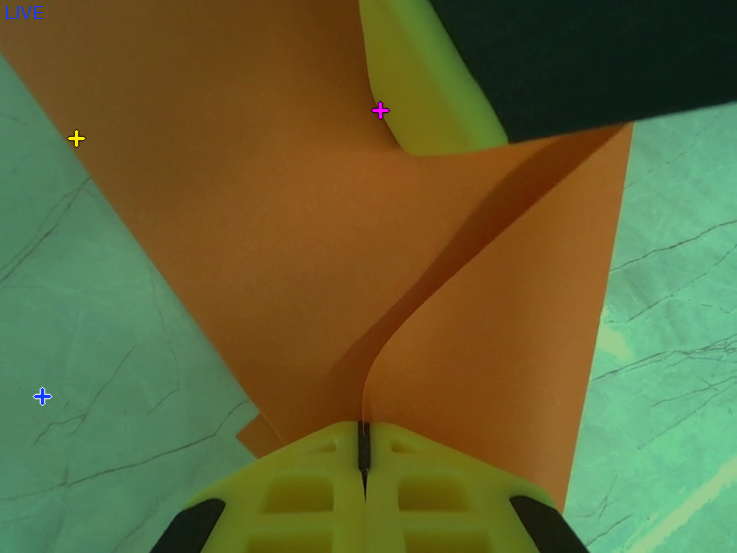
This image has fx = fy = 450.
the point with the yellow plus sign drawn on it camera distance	8.5 cm
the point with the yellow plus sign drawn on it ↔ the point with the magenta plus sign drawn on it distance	5.9 cm
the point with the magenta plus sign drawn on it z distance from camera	9.0 cm
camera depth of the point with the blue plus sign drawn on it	8.8 cm
